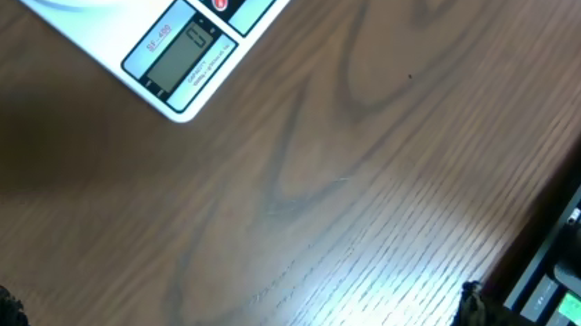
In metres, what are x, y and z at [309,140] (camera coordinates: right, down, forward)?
(0.013, -0.017, 0.341)

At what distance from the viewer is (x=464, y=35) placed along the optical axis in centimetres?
36.9

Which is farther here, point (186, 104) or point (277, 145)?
point (277, 145)

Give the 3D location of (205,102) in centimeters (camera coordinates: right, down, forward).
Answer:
(-6.4, -4.5, 33.1)

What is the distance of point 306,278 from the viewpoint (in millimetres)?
330

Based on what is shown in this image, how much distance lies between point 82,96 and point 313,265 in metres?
0.211

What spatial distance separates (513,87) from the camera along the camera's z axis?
14.58 inches

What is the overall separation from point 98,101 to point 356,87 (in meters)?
0.194

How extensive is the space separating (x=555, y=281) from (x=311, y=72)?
0.764 ft

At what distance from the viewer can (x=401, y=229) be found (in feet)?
1.132

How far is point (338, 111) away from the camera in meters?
0.346

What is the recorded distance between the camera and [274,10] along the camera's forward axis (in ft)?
1.090

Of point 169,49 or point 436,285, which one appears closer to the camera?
point 169,49

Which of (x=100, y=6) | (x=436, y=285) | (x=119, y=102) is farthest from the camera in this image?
(x=436, y=285)

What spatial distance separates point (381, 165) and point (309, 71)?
8.9 centimetres

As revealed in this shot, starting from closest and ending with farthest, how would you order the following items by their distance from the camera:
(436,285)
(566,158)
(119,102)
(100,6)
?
1. (100,6)
2. (119,102)
3. (436,285)
4. (566,158)

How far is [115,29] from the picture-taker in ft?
0.994

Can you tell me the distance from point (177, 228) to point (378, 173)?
0.154m

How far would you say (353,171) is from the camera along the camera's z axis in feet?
1.127

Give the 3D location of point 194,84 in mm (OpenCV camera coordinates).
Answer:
(-69, -56, 315)

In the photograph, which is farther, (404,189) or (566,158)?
(566,158)

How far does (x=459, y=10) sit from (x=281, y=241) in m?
0.230

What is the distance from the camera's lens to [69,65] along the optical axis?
12.52 inches
